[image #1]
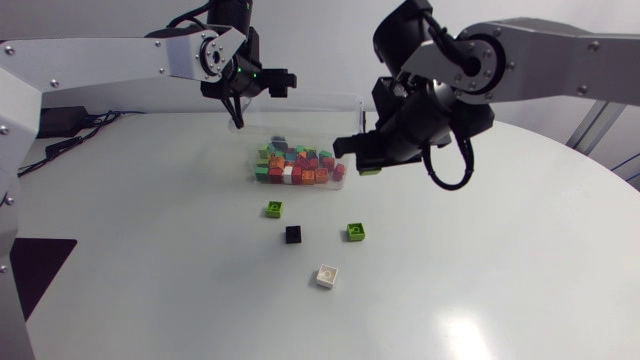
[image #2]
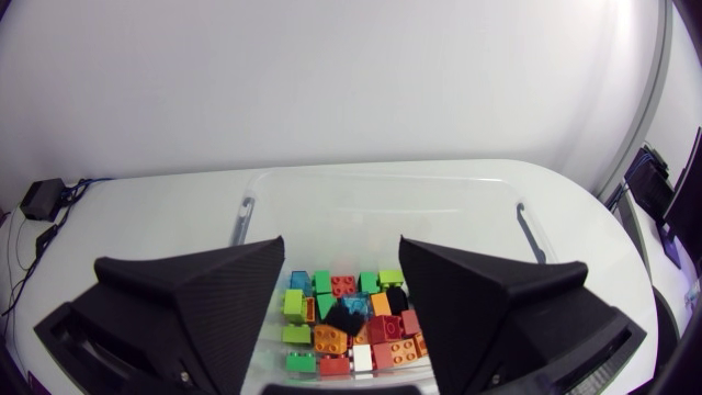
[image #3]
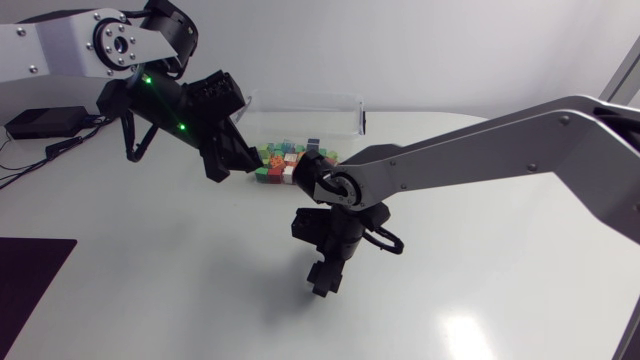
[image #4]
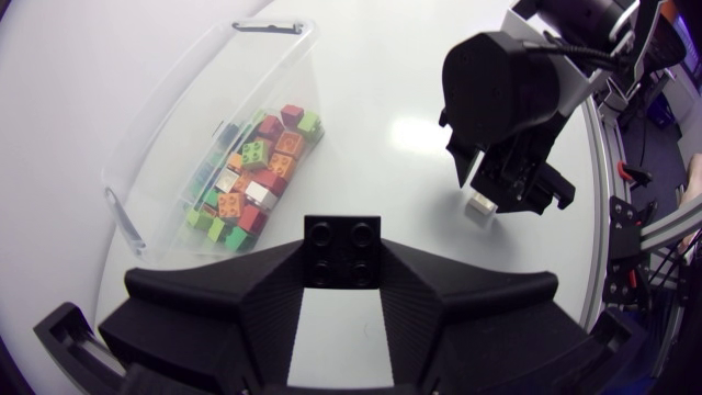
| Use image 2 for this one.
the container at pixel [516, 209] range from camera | 8.7 inches |
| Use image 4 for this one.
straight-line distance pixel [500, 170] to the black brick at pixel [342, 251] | 7.6 inches |
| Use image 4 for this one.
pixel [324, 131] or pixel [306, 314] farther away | Pixel [324, 131] |
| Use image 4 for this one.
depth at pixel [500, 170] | 8.1 inches |
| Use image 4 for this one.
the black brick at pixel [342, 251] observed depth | 3.8 inches |
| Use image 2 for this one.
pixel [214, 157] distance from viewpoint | 18.6 inches |
